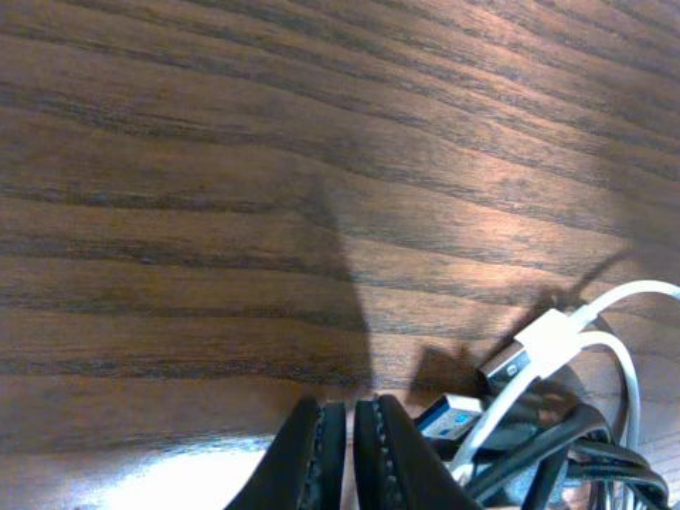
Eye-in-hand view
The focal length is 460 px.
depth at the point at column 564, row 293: 12.3 cm
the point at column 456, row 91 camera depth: 9.6 cm
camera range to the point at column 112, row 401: 8.2 cm
